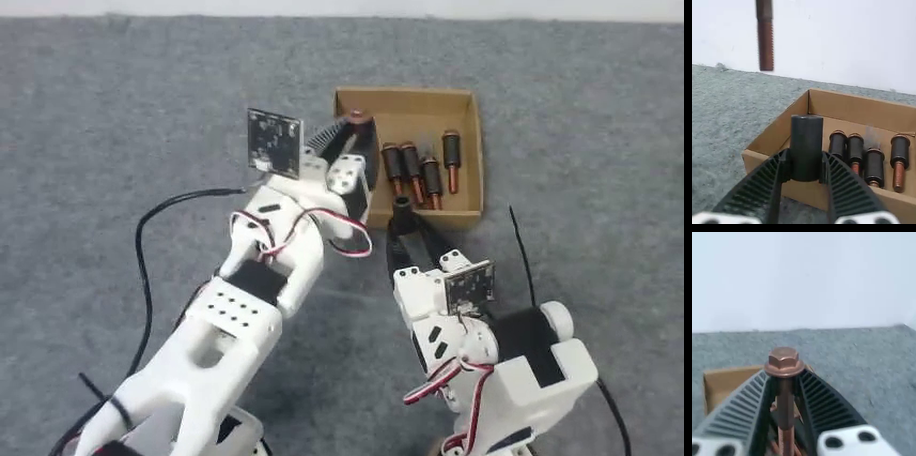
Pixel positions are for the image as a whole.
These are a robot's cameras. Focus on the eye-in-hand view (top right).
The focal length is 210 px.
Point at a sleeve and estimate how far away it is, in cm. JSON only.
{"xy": [806, 148], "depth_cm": 11.6}
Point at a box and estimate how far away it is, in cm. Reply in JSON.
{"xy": [864, 108], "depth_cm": 28.0}
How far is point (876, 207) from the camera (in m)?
0.078
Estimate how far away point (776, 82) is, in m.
0.446
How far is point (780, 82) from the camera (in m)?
0.444
